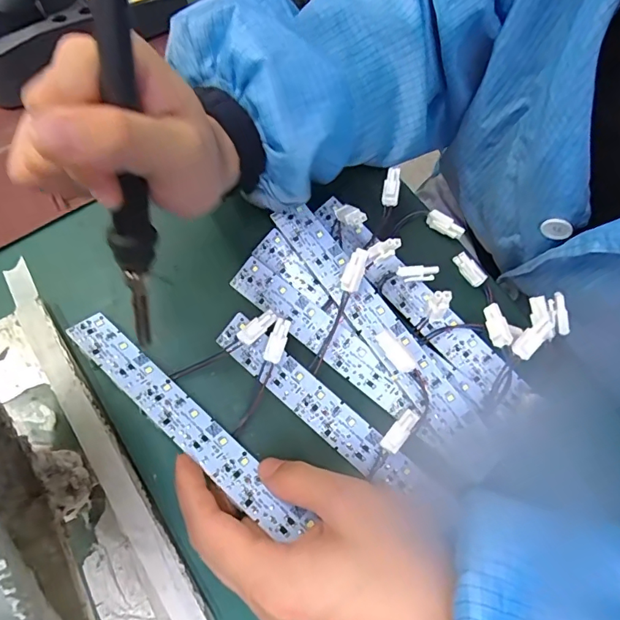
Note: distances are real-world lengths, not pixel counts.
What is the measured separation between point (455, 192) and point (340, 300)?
0.711ft

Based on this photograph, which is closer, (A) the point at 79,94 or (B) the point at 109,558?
(A) the point at 79,94

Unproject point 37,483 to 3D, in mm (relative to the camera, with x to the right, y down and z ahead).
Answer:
(-141, 90, 236)

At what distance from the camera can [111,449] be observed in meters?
0.267

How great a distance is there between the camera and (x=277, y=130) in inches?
9.30

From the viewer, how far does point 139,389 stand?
0.267 metres

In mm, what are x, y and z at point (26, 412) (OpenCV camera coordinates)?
(-170, 61, 274)

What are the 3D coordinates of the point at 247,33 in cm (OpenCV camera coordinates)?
(-3.2, -14.1, 23.3)

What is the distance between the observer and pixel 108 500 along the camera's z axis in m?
0.258

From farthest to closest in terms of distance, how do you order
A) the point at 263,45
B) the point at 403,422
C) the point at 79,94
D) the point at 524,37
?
the point at 524,37 > the point at 403,422 > the point at 263,45 > the point at 79,94

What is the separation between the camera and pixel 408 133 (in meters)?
0.334

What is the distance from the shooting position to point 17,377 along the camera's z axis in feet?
0.917

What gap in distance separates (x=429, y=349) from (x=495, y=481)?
0.082m

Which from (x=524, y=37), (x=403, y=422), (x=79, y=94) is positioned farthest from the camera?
(x=524, y=37)

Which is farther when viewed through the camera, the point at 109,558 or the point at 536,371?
the point at 536,371

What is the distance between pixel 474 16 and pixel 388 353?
22.5 cm

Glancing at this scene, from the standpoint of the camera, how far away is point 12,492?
22.8 cm

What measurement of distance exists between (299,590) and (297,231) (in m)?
0.200

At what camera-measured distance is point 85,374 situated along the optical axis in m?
0.283

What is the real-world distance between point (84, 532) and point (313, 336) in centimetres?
16.9

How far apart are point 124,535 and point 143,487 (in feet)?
0.082

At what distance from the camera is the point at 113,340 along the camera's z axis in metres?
0.284
